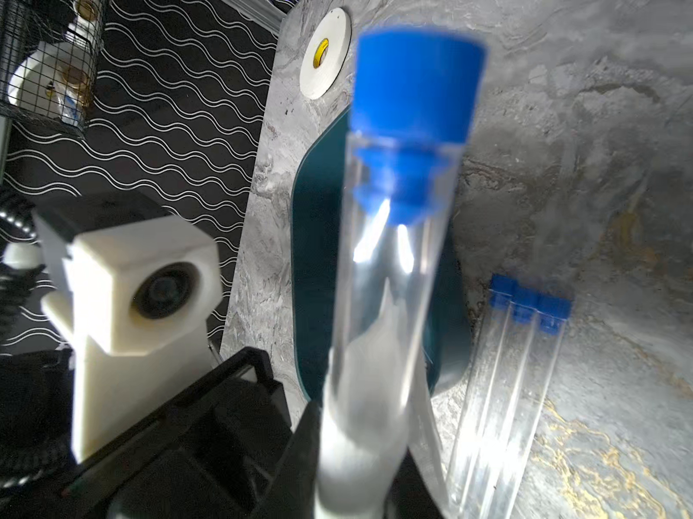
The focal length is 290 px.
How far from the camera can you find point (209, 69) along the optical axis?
633 millimetres

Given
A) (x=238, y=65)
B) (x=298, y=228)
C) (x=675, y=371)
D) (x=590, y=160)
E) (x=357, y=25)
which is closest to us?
(x=675, y=371)

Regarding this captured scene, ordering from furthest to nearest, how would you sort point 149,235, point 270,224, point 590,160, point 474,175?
point 270,224 > point 474,175 > point 590,160 > point 149,235

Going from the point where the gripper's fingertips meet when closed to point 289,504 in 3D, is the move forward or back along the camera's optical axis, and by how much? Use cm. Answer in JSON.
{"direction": "back", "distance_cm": 3.6}

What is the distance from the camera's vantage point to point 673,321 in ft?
0.45

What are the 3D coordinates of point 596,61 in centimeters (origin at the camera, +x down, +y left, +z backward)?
(-11.4, -15.4, -17.3)

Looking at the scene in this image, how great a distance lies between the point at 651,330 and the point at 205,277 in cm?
20.7

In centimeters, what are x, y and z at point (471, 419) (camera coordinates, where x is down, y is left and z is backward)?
(10.8, -9.0, -20.9)

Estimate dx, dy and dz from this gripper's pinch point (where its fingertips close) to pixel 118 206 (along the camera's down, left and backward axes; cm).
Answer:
(-6.6, 7.9, -0.3)

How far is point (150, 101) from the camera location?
0.58 metres

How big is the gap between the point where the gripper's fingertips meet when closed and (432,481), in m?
0.09

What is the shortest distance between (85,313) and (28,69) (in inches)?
19.65

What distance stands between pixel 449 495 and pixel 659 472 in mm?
127

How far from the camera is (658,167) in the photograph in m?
0.15

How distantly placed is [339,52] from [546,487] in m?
0.47

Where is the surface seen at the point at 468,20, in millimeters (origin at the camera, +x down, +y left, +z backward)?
(-196, -108, -250)

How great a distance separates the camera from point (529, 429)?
0.588 feet

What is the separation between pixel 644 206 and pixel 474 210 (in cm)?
9.6

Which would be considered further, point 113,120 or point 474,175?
point 113,120

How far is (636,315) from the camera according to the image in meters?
0.15

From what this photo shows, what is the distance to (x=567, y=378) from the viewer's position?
0.17 m

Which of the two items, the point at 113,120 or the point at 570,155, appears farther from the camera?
the point at 113,120

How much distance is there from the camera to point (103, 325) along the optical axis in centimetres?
8.2

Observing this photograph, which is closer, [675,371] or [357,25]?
[675,371]

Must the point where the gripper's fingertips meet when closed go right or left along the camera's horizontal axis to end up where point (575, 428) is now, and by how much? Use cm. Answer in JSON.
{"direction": "right", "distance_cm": 12.7}

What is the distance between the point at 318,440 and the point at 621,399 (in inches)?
6.57

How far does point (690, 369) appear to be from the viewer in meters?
0.13
